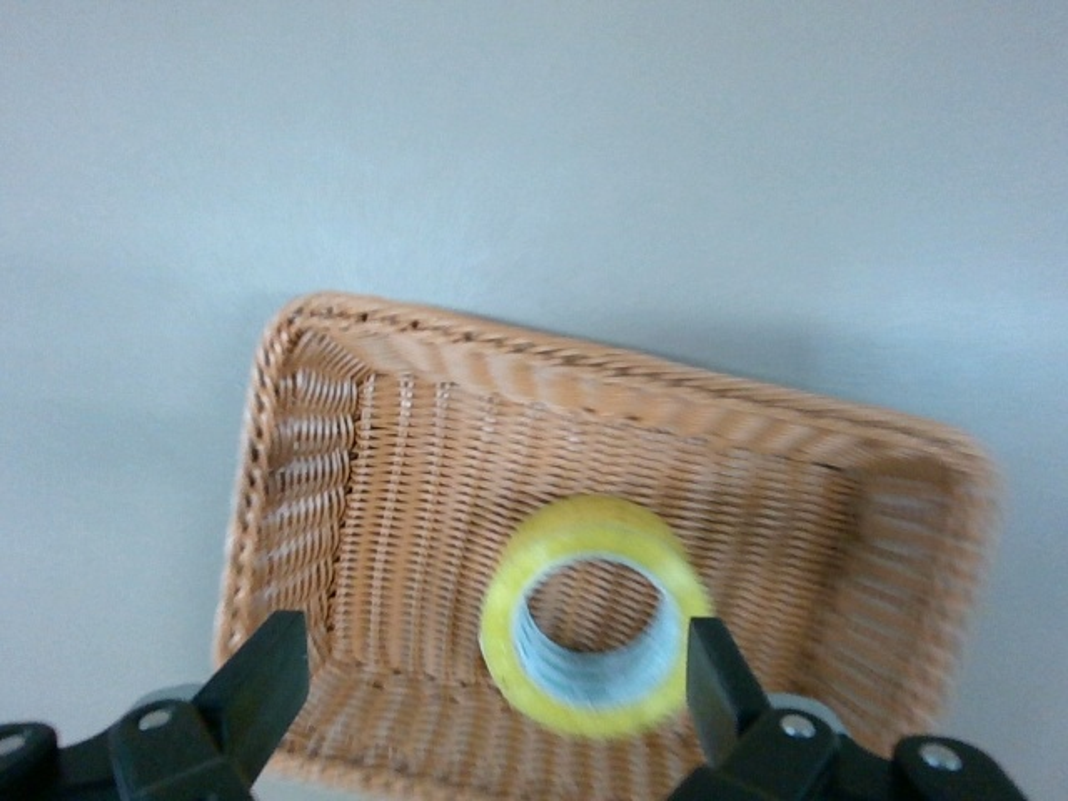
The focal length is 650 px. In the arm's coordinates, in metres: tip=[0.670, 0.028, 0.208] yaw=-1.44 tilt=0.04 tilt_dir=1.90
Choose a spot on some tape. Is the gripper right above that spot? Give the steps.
Tape: at (583, 524)
Where the gripper would land: (536, 484)
Offset right in the image ≈ 0.025 m
Offset up in the image ≈ -0.010 m
Image right, in the arm's axes = (cos(yaw), sin(yaw)) = (cos(-1.44), sin(-1.44)) = (0.130, -0.991)
Image up, in the arm's axes = (-sin(yaw), cos(yaw)) = (0.991, 0.130)
Move = offset right * image right + offset up * image up = 0.025 * (0.130, -0.991) + (-0.010) * (0.991, 0.130) = (-0.007, -0.026) m
Target = tip + move = (0.670, 0.028) + (-0.007, -0.026) = (0.663, 0.002) m
Length of the move = sqrt((-0.007)^2 + (-0.026)^2) = 0.027 m
Lined up (within 0.02 m)? 0.027 >= 0.02, so no
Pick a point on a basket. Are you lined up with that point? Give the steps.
Basket: at (334, 501)
Where the gripper would land: (536, 484)
Offset right in the image ≈ -0.113 m
Offset up in the image ≈ -0.006 m
Image right, in the arm's axes = (cos(yaw), sin(yaw)) = (cos(-1.44), sin(-1.44)) = (0.130, -0.991)
Image up, in the arm's axes = (-sin(yaw), cos(yaw)) = (0.991, 0.130)
Move = offset right * image right + offset up * image up = -0.113 * (0.130, -0.991) + (-0.006) * (0.991, 0.130) = (-0.021, 0.111) m
Target = tip + move = (0.670, 0.028) + (-0.021, 0.111) = (0.649, 0.139) m
Length of the move = sqrt((-0.021)^2 + 0.111^2) = 0.113 m
Lined up (within 0.02 m)? 0.113 >= 0.02, so no
